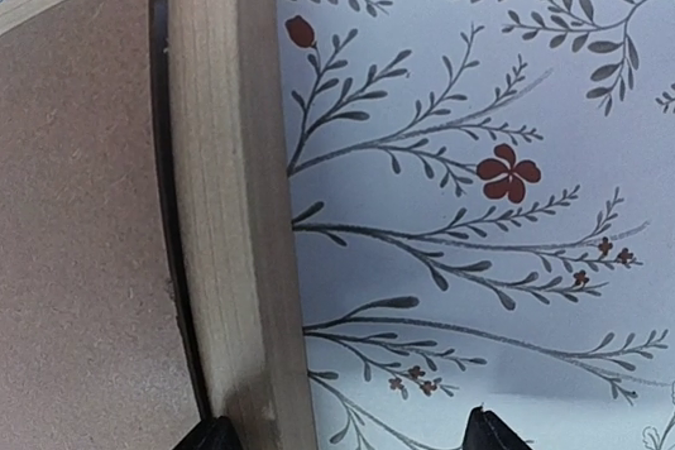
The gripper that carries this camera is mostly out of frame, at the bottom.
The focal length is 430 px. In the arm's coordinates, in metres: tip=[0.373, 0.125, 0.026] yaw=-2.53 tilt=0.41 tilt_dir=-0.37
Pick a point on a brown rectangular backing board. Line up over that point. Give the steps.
Brown rectangular backing board: at (65, 391)
Where the gripper would land: (363, 397)
Offset right in the image: about -0.081 m
Offset up in the image: about 0.003 m
Image right, in the arm's axes = (cos(yaw), sin(yaw)) = (cos(-2.53), sin(-2.53)) = (-0.819, -0.574)
Image up, in the arm's axes = (-sin(yaw), cos(yaw)) = (0.574, -0.819)
Move = offset right * image right + offset up * image up = -0.081 * (-0.819, -0.574) + 0.003 * (0.574, -0.819) = (0.068, 0.044) m
New position = tip + move = (0.373, 0.125) + (0.068, 0.044) = (0.441, 0.169) m
Distance to move = sqrt(0.068^2 + 0.044^2) = 0.081 m
Already lined up (within 0.02 m)? 0.081 >= 0.02, so no
